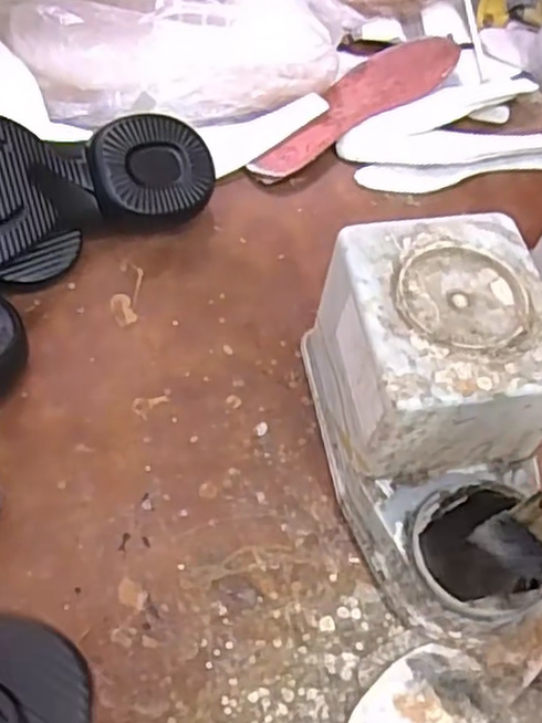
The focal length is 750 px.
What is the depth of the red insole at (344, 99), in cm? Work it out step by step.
Edge pixels: (246, 169), (456, 43)
Real size ≈ 19.6 cm
Size in pixels = √((456 − 246)² + (169 − 43)²) = 245 px
Depth = focal length × real size ÷ size in pixels = 750 × 19.6 ÷ 245 = 60.0 cm
